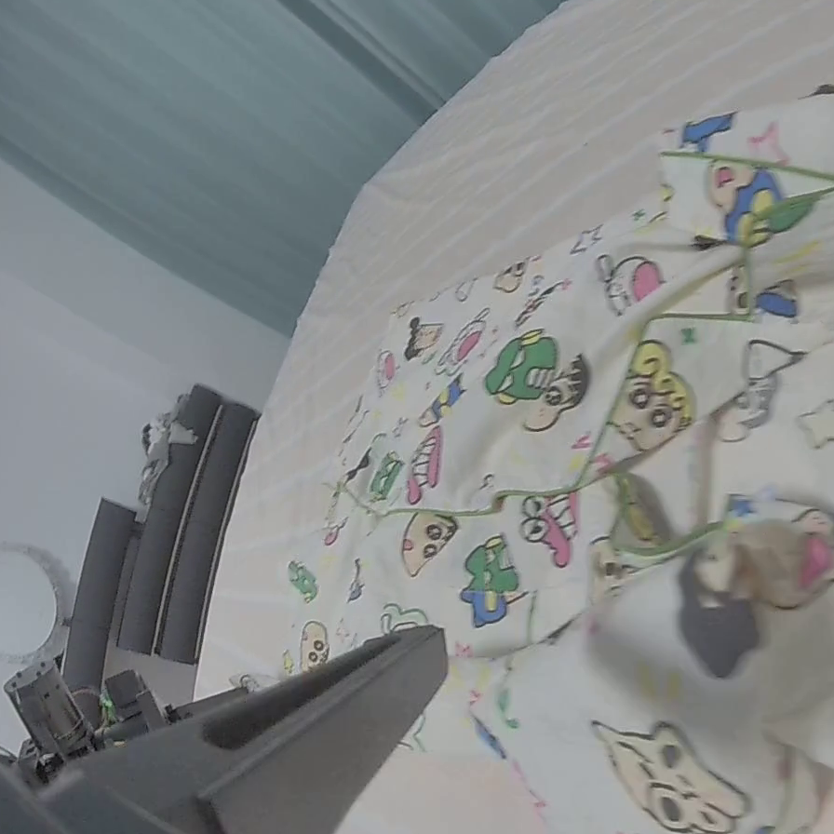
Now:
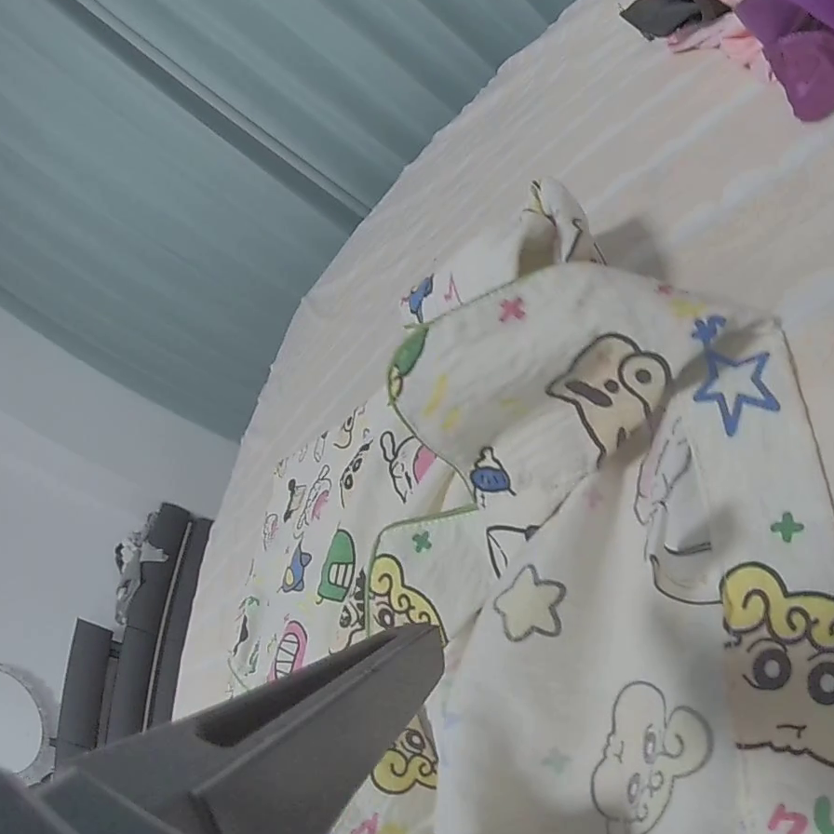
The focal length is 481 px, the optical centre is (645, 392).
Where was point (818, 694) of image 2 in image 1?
out of view
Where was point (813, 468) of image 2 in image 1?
out of view
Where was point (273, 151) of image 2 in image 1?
[345, 30]
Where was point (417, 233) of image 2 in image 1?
[544, 117]
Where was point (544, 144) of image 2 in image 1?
[718, 46]
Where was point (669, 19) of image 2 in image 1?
out of view
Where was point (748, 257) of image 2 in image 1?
out of view
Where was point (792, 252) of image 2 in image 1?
out of view
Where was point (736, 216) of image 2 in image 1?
out of view
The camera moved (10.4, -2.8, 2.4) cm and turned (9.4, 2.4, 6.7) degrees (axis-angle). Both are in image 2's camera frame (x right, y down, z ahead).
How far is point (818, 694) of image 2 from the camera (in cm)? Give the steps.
In image 1: out of view, so can't triangulate
Depth ≈ 9.2 cm
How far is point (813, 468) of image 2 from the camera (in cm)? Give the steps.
In image 1: out of view, so can't triangulate
Depth ≈ 12.0 cm
